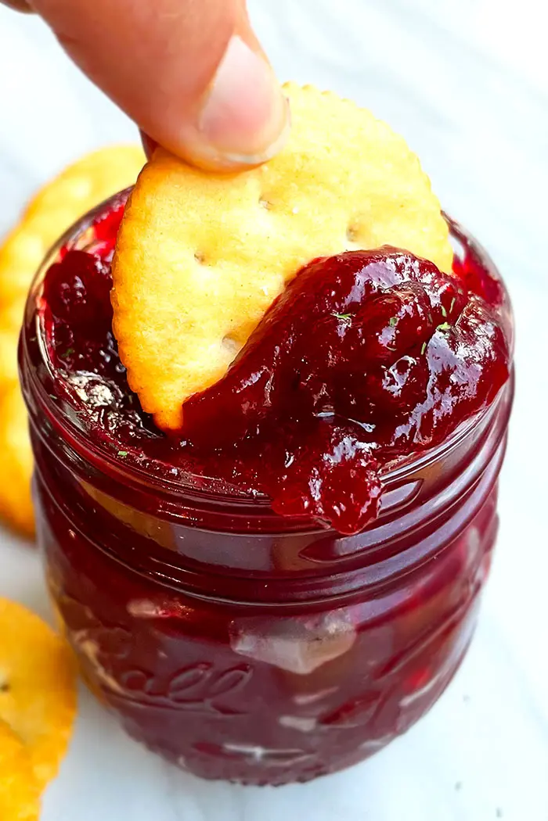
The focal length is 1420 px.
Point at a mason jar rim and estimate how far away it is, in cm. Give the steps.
Position in the image: (204, 483)
Edge pixels: (19, 368), (455, 446)
Size in the image = √((455 - 19)² + (446 - 368)²) = 443 px
True size ≈ 6.1 cm
Depth = focal length × true size / size in the image = 1420 × 6.1 / 443 = 19.6 cm
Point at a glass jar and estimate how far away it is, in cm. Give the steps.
Position in the image: (258, 589)
Edge pixels: (40, 543), (471, 629)
Size in the image = √((471 - 40)² + (629 - 543)²) = 439 px
True size ≈ 6.6 cm
Depth = focal length × true size / size in the image = 1420 × 6.6 / 439 = 21.3 cm
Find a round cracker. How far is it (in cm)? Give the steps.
Position in the image: (255, 241)
Edge pixels: (117, 338), (401, 138)
Size in the image = √((401 - 117)² + (338 - 138)²) = 347 px
True size ≈ 4.9 cm
Depth = focal length × true size / size in the image = 1420 × 4.9 / 347 = 20.1 cm
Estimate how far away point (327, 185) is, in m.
0.205
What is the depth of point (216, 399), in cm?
19.2
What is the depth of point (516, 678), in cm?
26.9
